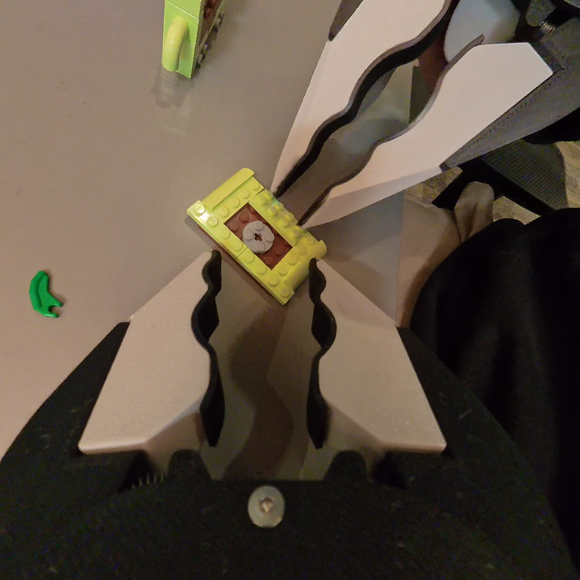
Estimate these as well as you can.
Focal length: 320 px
the depth at point (342,15)? Round it. Tell me briefly.
0.12 m, roughly.

Report the depth value at point (339,204). Round it. Tell me briefly.
Around 0.14 m.

Along the viewing direction, how far away is point (419,261)? Round it. Tell me briefly.
Around 0.23 m.

In this photo, does point (199,485) lie less than 0.02 m from the point the shot was taken from?
Nope.

Work out which of point (86,113) and point (52,361) is closer to the camera. Tell me briefly.
That's point (52,361).

Give me the range from the camera to point (505,86). Round it. Tell me briefly.
Its depth is about 0.11 m.

